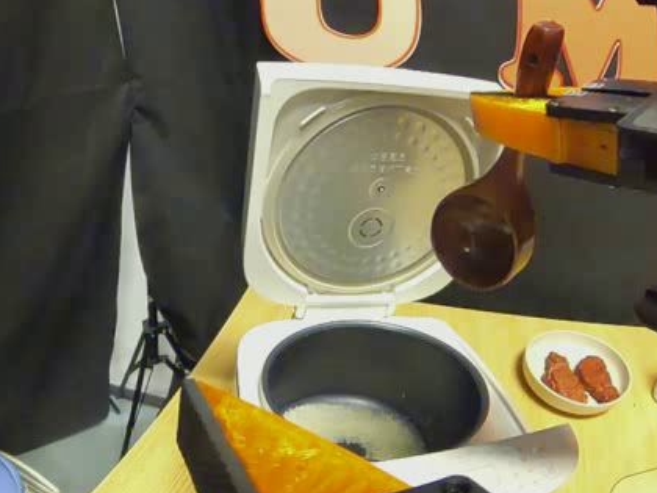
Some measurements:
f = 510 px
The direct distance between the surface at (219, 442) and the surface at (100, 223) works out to 93.9 centimetres.
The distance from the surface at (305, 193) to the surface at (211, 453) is 33.0 centimetres.
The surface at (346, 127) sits 40.0 centimetres from the camera.
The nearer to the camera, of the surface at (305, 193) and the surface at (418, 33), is the surface at (305, 193).
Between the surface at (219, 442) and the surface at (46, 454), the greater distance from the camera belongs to the surface at (46, 454).
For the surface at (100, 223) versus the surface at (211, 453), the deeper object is the surface at (100, 223).
